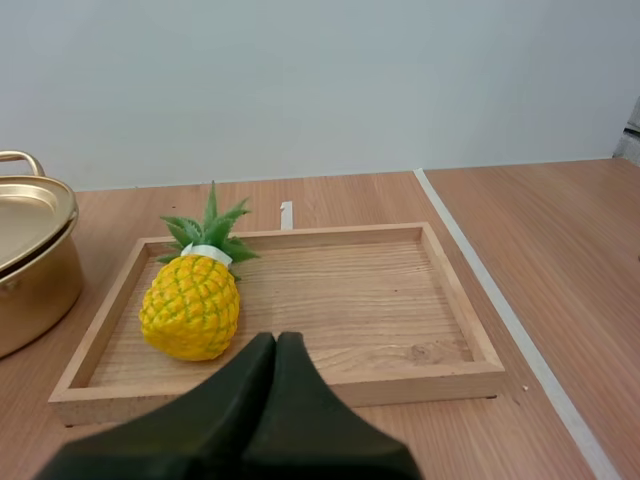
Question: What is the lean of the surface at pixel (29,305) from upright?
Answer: 11°

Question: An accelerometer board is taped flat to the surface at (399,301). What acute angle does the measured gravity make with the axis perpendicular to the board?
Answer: 1°

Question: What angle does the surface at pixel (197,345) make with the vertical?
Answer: 4°

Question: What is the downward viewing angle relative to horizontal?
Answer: 36°

